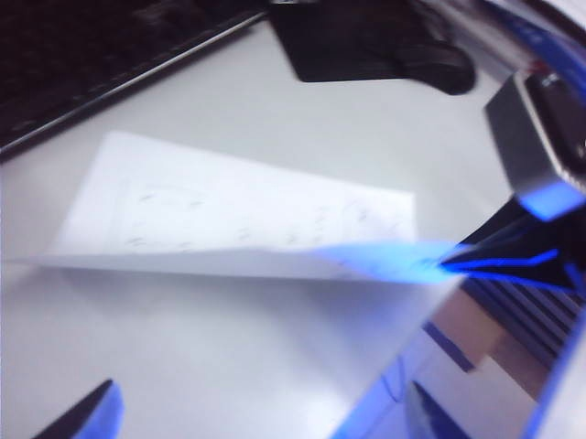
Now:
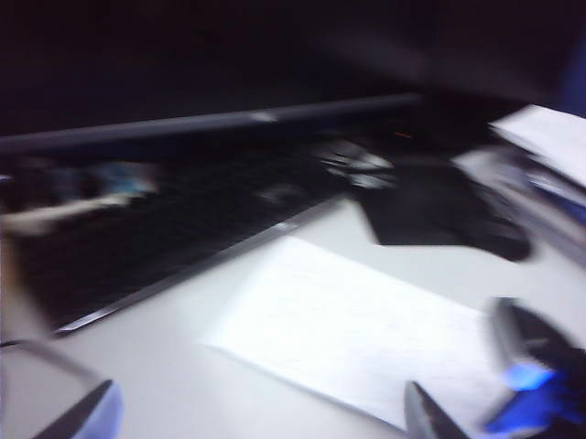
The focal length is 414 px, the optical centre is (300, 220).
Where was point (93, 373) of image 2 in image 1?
out of view
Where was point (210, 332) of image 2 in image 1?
[86, 209]
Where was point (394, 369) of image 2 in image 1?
[322, 229]
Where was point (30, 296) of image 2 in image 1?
out of view
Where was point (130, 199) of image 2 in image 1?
out of view
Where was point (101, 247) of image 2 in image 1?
out of view
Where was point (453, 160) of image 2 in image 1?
out of view
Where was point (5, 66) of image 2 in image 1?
out of view
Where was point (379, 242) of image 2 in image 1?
[299, 78]
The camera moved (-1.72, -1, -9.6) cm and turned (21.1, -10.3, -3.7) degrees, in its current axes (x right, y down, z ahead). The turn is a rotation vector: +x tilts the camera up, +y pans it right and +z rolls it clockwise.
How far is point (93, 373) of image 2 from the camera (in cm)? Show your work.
Same point in image 1: out of view, so can't triangulate
Depth ~ 38.1 cm
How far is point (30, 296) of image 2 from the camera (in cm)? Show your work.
Same point in image 1: out of view, so can't triangulate
Depth ~ 41.1 cm
